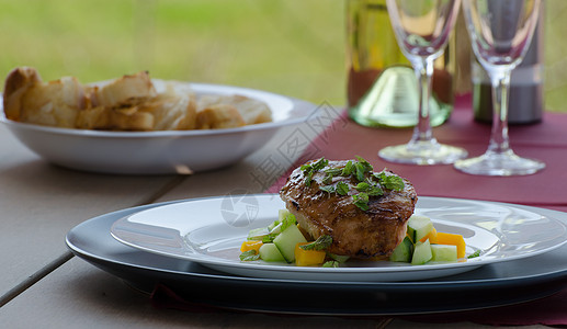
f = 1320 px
### Before I go further, how long is the wine glass stem seen at column 423, row 100? Round it. Spell it out.
Seven centimetres.

### is the grilled meat portion seen at column 351, row 205 thinner than 10 centimetres across
Answer yes or no.
Yes.

### How far does the diced vegetable salad seen at column 315, row 251 extend at its longest? Round it. Spell it out.
Twelve centimetres.

### In the actual world, the diced vegetable salad seen at column 315, row 251 is how far from the grilled meat portion seen at column 351, row 205? Round it. Spell it out.
Three centimetres.

